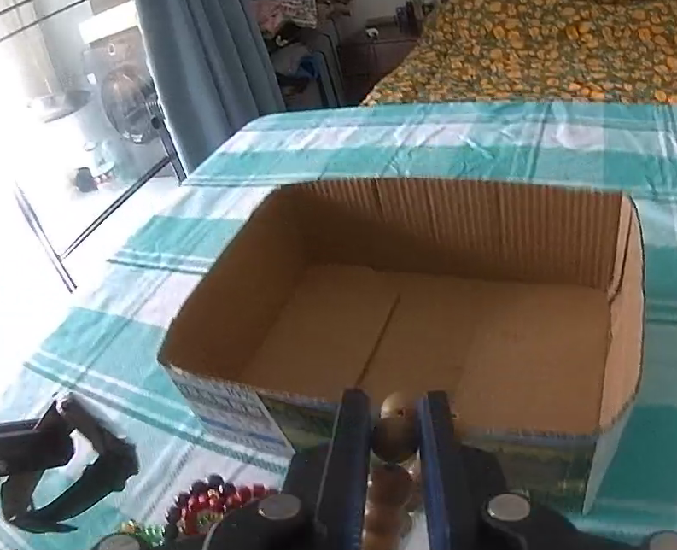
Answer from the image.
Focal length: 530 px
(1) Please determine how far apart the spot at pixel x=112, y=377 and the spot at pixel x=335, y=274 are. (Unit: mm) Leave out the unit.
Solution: 233
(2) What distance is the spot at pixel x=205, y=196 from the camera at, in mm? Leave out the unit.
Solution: 698
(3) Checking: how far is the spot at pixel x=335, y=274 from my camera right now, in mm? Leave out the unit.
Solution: 480
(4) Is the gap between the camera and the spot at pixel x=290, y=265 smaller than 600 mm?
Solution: yes
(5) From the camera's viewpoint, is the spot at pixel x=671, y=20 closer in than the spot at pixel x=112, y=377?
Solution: no
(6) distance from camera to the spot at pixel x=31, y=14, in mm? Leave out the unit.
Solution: 2438
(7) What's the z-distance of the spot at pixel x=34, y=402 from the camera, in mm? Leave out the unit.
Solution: 452
